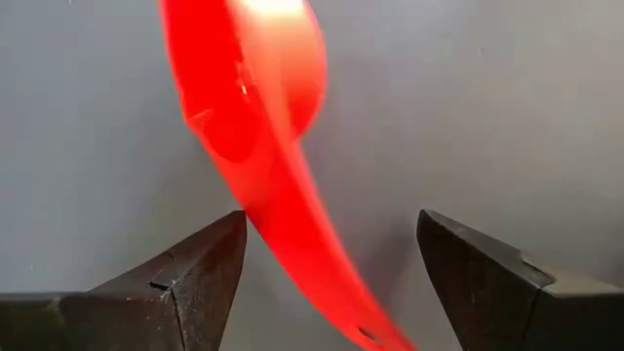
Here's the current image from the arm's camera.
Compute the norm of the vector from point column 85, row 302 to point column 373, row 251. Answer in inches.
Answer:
That's roughly 3.8in.
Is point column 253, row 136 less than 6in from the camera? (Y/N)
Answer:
Y
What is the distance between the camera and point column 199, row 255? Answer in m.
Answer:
I'd estimate 0.072m.
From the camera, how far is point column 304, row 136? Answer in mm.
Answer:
Looks like 132mm.
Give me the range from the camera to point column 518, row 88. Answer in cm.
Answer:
I'd estimate 13.4cm.
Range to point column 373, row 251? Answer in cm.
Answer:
Depth: 12.1cm.
